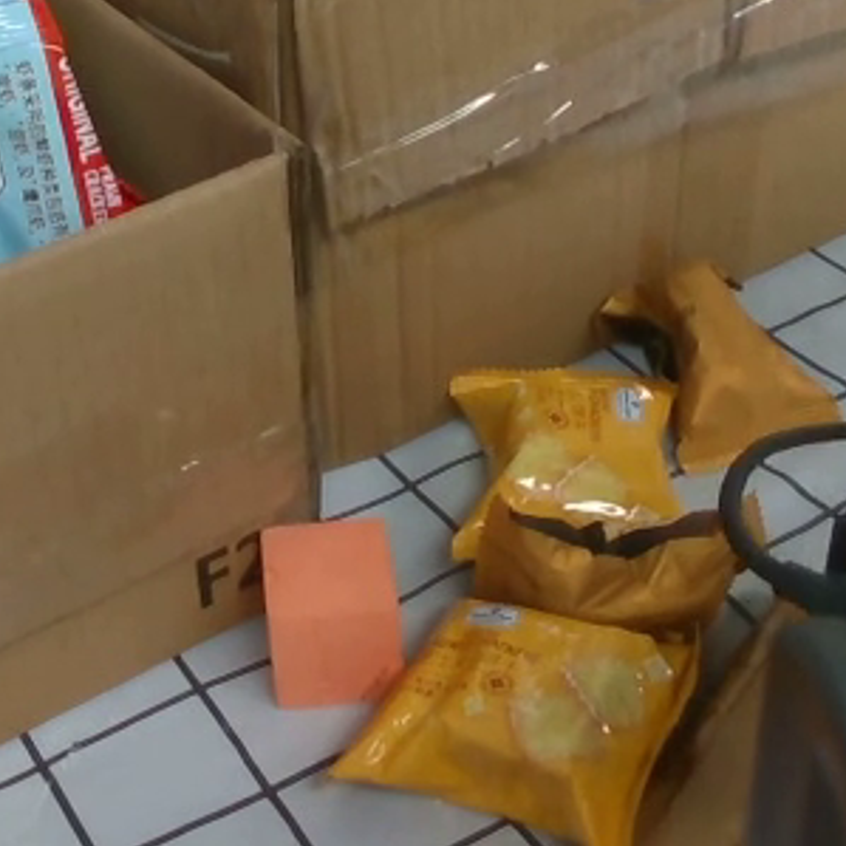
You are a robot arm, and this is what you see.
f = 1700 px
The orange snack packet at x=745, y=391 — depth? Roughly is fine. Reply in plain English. 541 mm, roughly.
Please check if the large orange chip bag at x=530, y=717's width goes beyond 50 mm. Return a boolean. True
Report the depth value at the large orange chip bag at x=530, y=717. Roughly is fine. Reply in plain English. 436 mm.
